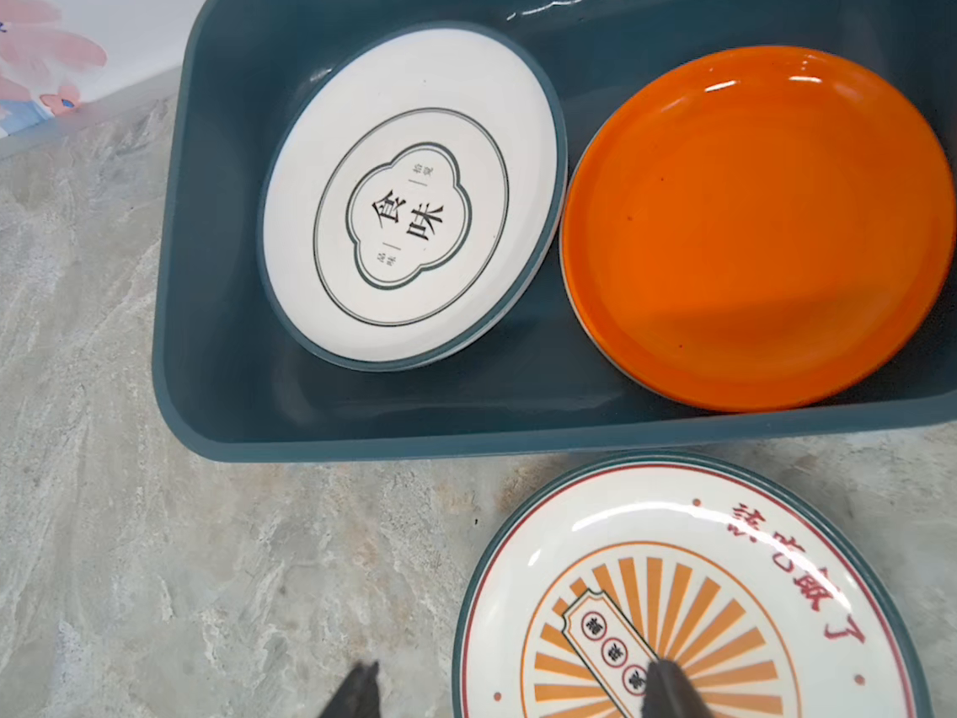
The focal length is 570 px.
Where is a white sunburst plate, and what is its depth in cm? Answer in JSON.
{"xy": [781, 614], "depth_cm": 22.8}
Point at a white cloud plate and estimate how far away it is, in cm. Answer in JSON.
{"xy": [410, 193], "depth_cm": 30.3}
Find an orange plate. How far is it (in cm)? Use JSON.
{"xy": [756, 229], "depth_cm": 24.5}
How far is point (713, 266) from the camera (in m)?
0.25
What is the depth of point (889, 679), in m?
0.21
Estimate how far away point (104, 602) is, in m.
0.34
